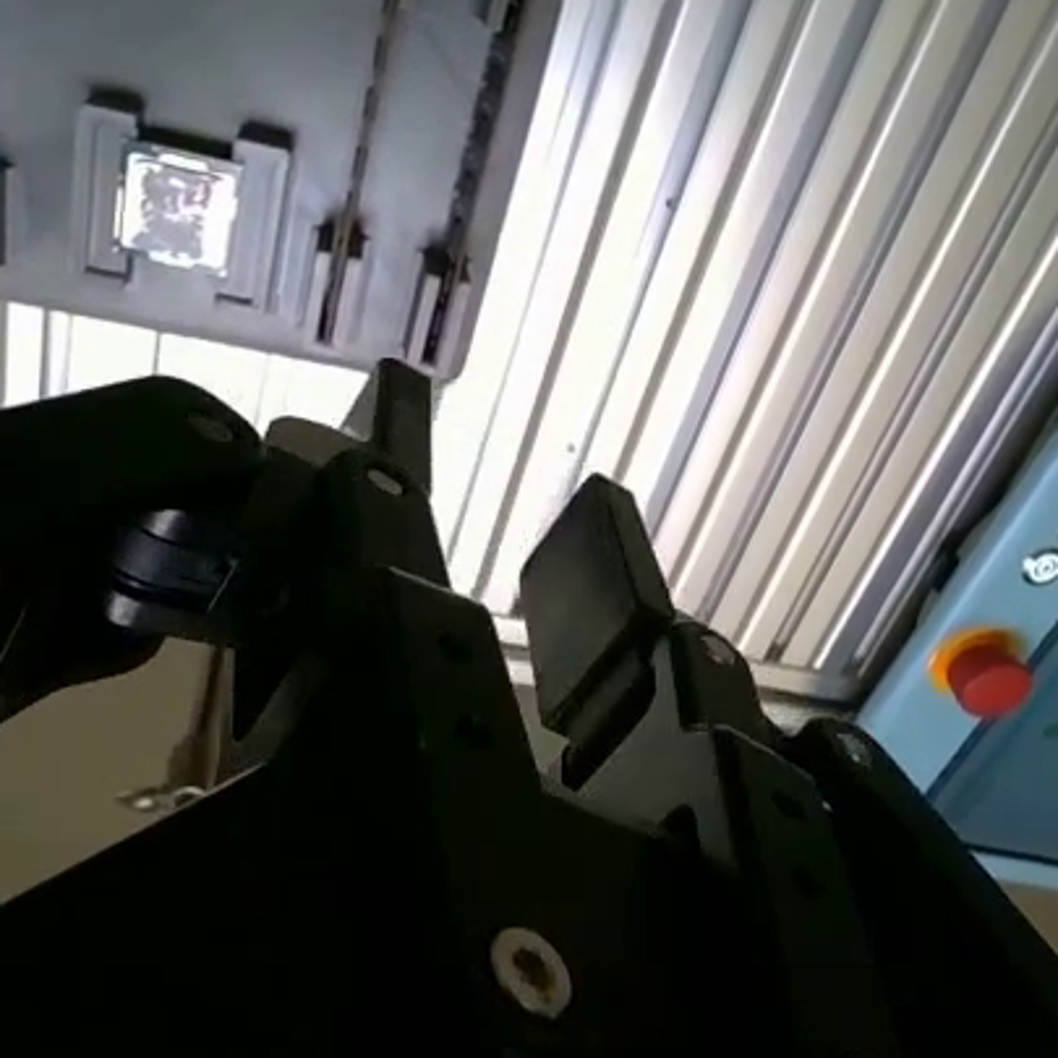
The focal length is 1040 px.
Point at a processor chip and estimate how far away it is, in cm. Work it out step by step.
Pixel: (176, 218)
Opposite edges: (166, 264), (186, 153)
Size in the image = √((186 - 166)² + (264 - 153)²) = 113 px
Real size ≈ 3.5 cm
Distance from the camera = focal length · real size / size in the image = 1040 · 3.5 / 113 = 32.2 cm
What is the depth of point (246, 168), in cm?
32.2
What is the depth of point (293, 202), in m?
0.334
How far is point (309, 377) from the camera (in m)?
0.378
